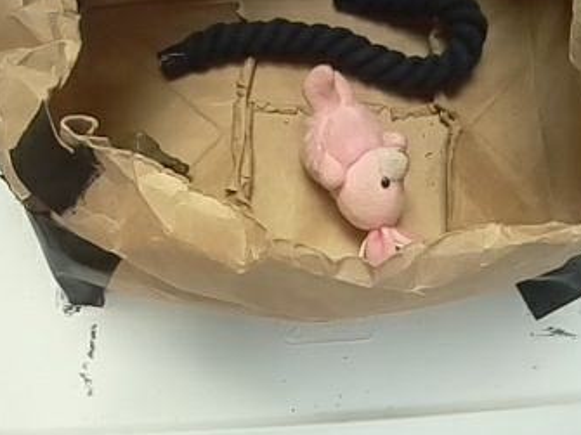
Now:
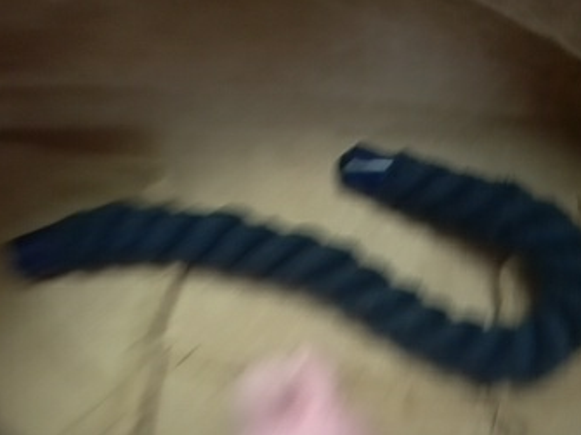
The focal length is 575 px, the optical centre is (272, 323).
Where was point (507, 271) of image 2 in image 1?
[432, 36]
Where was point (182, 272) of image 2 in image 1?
[254, 63]
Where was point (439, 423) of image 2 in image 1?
[410, 123]
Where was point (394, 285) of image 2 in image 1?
[373, 43]
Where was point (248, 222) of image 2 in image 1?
[291, 23]
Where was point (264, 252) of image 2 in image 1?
[301, 37]
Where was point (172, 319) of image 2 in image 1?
[253, 88]
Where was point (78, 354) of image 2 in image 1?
[203, 114]
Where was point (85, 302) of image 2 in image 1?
[202, 86]
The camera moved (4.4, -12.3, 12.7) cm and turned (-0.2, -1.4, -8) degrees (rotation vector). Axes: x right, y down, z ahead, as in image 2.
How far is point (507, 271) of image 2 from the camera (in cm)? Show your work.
Match in image 1: (432, 36)
Lens distortion: too large to triangulate
Depth ≈ 16.1 cm
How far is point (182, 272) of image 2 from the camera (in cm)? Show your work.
Match in image 1: (254, 63)
Lens distortion: small
With the camera's turn undone = (254, 63) rotated by (0.2, 1.4, 8) degrees = (305, 62)
Shift in y = 62 - 272 = -210 px
Pixels from centre = 62 - 323 = -261 px
Depth = (focal length · move down - pixels from centre · move ahead) / shift = (575 · (-12.3) - (-261) · 12.7) / (-210) = (-7072.5 - (-3314.7)) / (-210) = -3757.8 / (-210) = 17.9 cm
